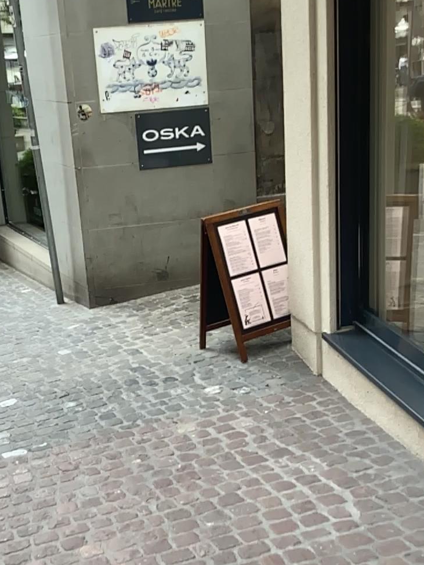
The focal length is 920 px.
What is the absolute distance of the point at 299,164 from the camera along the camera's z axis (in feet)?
15.3

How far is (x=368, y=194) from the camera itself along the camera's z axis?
4.58m

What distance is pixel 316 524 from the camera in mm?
3246

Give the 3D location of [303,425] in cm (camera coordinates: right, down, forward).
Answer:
(43, 66, 427)

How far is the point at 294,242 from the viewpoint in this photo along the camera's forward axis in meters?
4.83

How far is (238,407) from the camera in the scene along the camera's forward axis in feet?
15.2

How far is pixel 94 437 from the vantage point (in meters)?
4.37

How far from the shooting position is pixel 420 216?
4.58 m

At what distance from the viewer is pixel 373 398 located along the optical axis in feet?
13.6

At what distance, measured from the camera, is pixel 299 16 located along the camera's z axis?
4.48m

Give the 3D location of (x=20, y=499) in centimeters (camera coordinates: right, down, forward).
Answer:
(-80, 90, 377)
